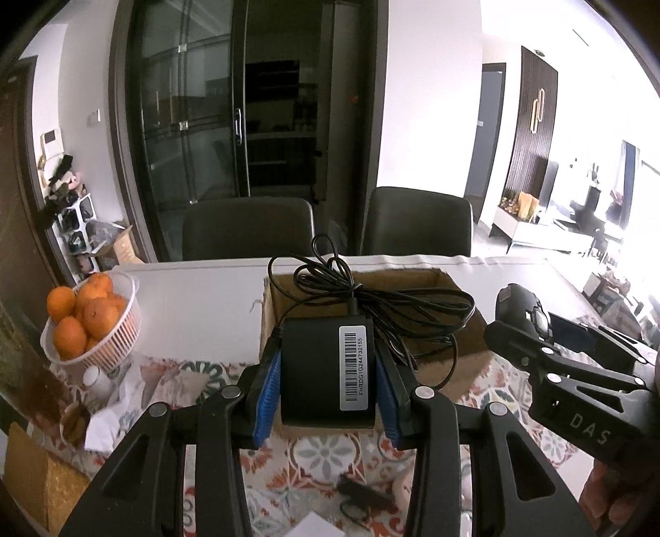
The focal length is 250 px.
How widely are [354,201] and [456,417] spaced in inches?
64.39

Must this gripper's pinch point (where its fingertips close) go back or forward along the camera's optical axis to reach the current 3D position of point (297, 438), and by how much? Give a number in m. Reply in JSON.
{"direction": "forward", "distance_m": 0.147}

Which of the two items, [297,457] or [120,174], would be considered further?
[120,174]

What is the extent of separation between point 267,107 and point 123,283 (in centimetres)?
282.2

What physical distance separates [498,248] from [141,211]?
10.614 feet

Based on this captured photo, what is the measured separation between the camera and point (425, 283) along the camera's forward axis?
12.62 inches

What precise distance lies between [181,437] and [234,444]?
0.067 feet

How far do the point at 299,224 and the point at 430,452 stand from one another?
60.4 cm

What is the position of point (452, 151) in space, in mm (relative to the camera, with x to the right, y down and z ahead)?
(734, -756, 1212)

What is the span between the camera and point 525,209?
6.288 feet

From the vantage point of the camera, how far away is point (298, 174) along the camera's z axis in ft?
9.620

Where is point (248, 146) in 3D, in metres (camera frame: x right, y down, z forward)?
(-0.943, -1.616, 2.657)

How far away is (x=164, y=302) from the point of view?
1.507 feet

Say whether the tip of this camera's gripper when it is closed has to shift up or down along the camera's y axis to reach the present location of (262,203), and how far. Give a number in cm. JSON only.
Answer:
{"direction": "up", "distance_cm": 22.8}

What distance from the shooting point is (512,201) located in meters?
2.080

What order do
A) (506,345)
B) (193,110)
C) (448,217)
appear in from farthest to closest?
(193,110)
(448,217)
(506,345)

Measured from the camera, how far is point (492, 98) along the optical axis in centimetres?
216.3

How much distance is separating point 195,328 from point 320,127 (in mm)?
1363

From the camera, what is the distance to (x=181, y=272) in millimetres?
543

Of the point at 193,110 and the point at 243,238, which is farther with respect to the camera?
the point at 193,110

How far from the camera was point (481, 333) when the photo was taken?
236 mm

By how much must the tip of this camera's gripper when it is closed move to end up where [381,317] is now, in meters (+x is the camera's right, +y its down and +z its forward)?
(0.029, -0.016, 0.000)

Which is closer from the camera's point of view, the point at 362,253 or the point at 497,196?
the point at 362,253

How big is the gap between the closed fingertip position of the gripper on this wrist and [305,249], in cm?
51.7

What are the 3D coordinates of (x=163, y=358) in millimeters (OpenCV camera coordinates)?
(-278, 132, 352)

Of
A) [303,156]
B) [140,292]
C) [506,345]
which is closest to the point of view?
[506,345]

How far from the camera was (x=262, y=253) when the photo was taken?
24.78 inches
